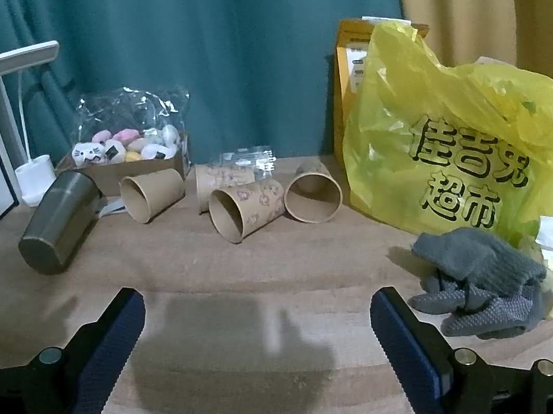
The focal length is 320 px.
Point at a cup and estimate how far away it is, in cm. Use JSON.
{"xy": [251, 200], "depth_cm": 38.9}
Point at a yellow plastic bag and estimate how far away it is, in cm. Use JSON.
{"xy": [444, 148], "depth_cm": 34.1}
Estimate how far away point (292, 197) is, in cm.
44.4
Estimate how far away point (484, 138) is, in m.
0.300
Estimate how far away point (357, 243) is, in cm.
37.2
